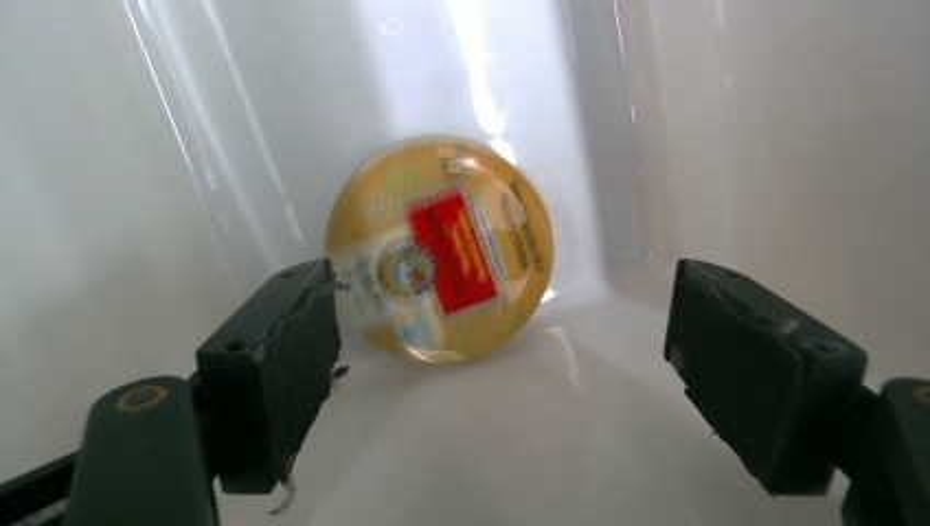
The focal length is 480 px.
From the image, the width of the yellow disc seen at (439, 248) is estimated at 7.2 cm.
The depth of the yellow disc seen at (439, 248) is 15.0 cm.
